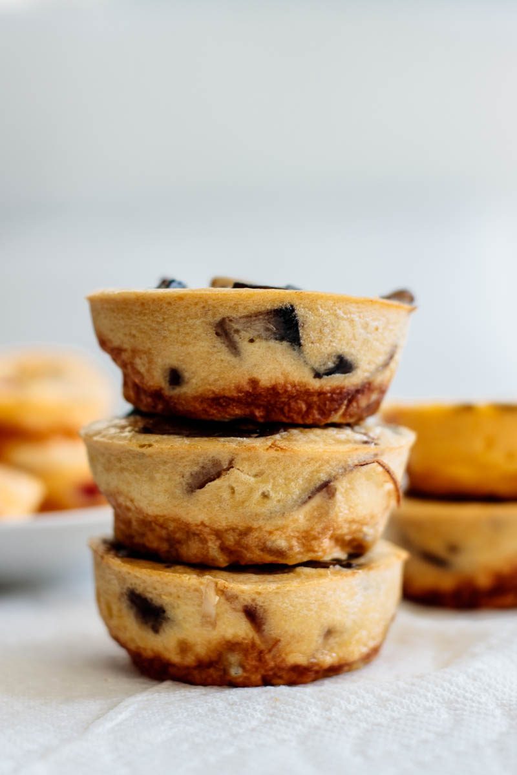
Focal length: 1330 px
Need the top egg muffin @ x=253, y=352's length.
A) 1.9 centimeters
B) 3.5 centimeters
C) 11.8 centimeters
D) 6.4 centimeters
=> D
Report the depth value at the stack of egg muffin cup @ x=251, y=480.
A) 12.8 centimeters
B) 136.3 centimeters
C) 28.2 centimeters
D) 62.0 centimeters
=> C
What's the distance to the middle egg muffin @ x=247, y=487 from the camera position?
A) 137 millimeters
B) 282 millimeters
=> B
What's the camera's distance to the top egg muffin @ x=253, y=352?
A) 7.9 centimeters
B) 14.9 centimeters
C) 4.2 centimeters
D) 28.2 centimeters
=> D
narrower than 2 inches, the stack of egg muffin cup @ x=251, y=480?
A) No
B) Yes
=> A
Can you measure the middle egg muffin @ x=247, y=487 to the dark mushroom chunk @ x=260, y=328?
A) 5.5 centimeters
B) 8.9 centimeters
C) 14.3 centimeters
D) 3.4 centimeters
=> D
